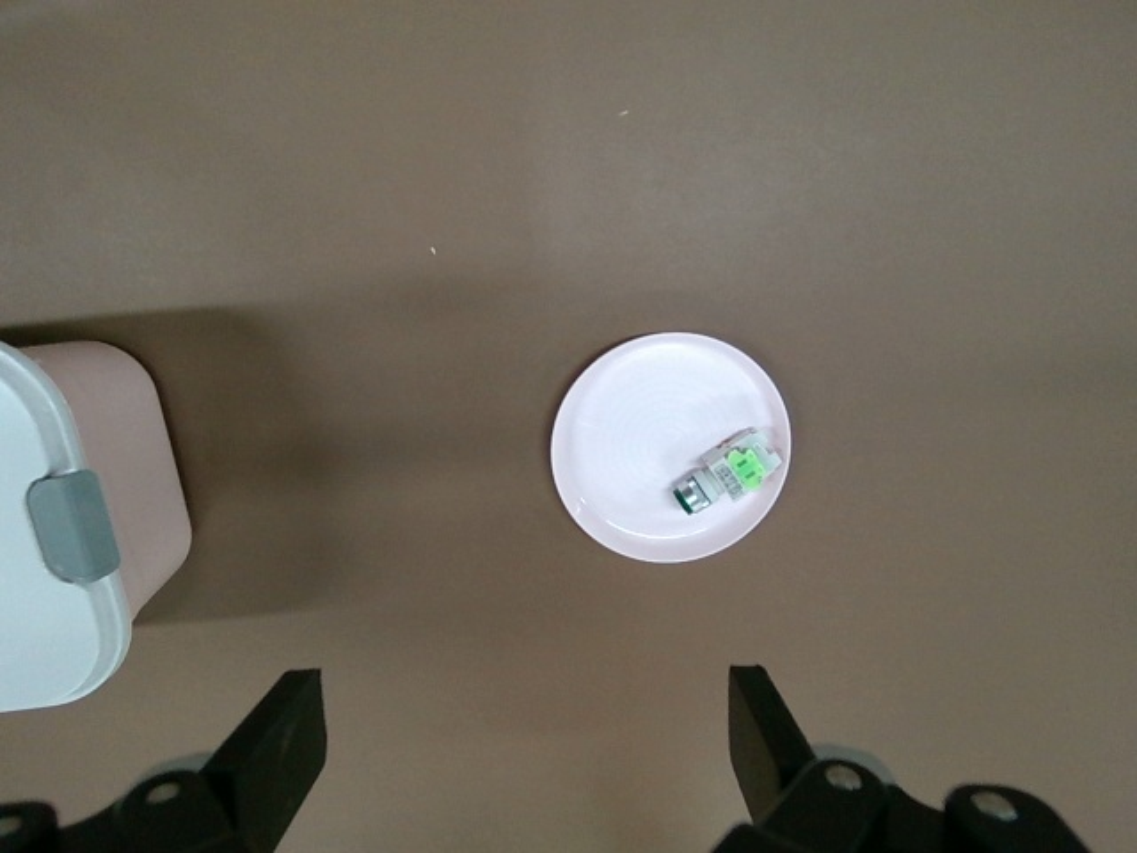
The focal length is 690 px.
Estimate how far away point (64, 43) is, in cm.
47.2
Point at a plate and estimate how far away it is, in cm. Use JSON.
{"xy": [661, 398], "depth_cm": 53.3}
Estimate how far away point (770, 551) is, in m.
0.57
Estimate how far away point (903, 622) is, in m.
0.59
